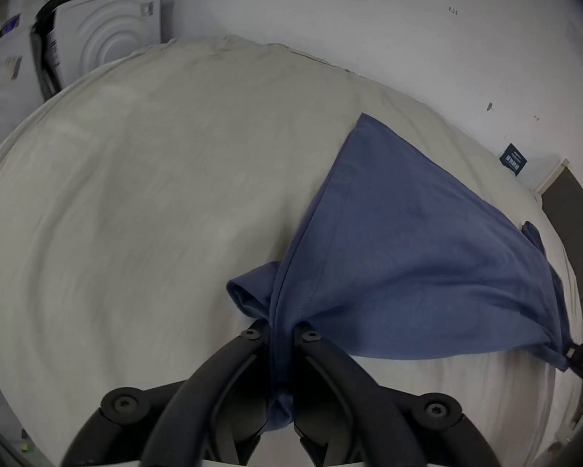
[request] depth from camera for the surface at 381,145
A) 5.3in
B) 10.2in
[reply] B) 10.2in
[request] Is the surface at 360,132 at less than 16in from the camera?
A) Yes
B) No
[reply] A) Yes
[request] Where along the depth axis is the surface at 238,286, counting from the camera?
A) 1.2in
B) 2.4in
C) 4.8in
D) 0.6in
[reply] C) 4.8in
